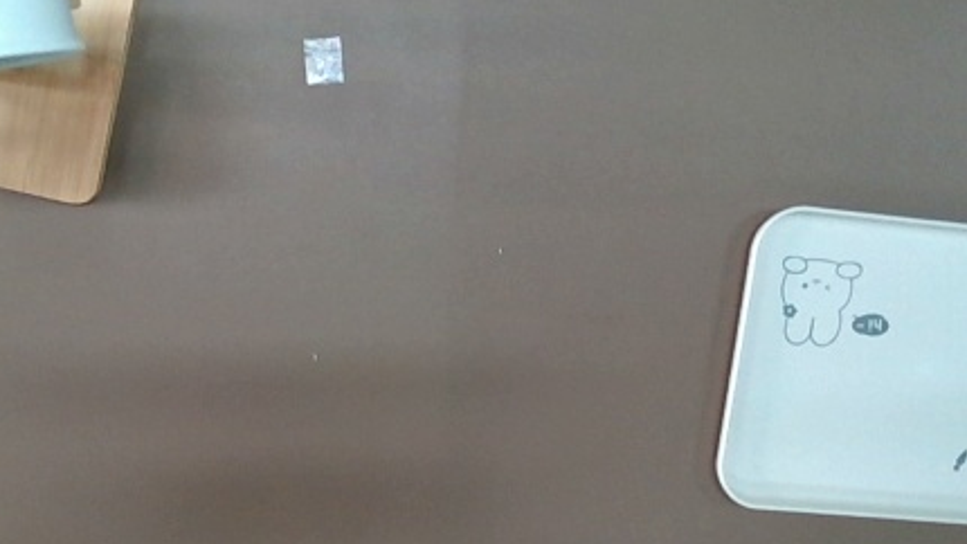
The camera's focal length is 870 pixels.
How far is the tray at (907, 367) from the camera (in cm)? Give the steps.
True size: about 22.1 cm
Edges: (896, 519), (918, 220)
Size in the image = sqrt((918 - 896)^2 + (519 - 220)^2) = 300 px
Distance = focal length * true size / size in the image = 870 * 22.1 / 300 = 64.1 cm
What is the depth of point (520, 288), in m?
0.603
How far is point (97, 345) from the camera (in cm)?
58.8
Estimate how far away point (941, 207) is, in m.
0.616
